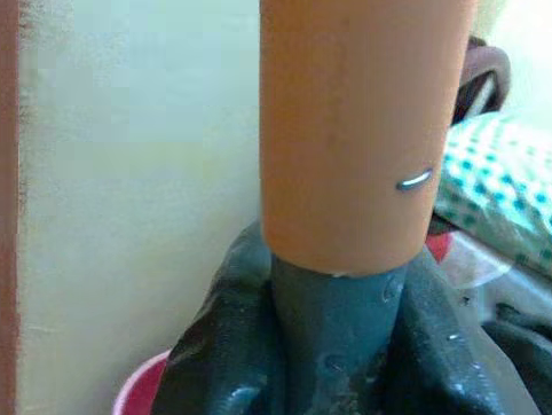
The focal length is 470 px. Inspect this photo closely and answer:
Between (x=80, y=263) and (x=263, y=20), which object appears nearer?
(x=263, y=20)

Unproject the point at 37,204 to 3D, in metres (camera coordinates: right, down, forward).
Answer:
(-0.204, -0.002, 0.403)

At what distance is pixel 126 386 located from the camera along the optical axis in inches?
24.74

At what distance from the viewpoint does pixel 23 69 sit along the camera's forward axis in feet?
1.09

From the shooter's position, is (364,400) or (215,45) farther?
(215,45)

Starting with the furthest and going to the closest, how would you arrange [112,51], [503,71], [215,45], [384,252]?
[503,71]
[215,45]
[112,51]
[384,252]

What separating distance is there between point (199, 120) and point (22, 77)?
0.681ft

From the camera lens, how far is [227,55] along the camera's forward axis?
0.50 metres

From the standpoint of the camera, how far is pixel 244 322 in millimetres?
63

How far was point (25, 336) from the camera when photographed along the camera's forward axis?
0.48 meters

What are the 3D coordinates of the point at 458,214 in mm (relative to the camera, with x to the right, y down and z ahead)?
(264, 11, 674)

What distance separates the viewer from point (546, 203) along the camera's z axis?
2.056 ft

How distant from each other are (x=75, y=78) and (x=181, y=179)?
0.20 meters

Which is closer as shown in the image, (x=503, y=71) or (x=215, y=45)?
(x=215, y=45)

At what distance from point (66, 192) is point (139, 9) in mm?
168

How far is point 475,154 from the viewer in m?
0.67

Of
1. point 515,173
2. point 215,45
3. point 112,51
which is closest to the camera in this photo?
point 112,51

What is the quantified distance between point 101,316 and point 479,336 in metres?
0.57

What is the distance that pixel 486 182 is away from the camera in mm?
649

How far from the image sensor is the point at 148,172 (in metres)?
0.49

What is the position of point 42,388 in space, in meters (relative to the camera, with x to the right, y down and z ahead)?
(-0.279, 0.216, 0.550)

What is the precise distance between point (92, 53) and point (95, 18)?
0.03 m
